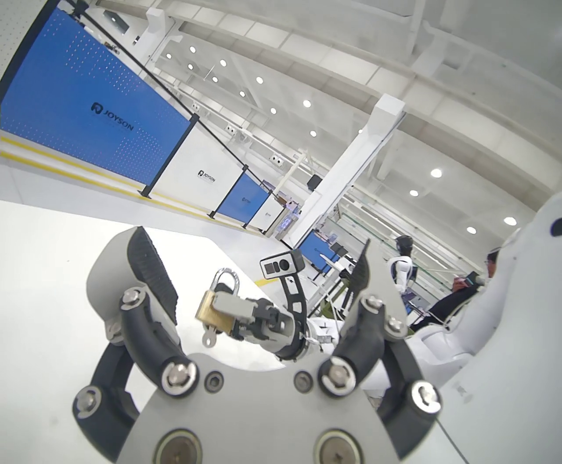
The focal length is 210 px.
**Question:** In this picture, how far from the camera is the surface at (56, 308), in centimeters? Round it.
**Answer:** 26

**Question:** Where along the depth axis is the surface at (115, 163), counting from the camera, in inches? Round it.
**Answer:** 81

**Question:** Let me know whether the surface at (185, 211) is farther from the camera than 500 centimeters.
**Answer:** No

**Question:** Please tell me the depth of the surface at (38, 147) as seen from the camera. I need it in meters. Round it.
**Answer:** 1.51

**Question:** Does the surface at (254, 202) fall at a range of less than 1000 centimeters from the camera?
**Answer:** Yes

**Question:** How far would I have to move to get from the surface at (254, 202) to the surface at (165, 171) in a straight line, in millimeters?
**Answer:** 2358

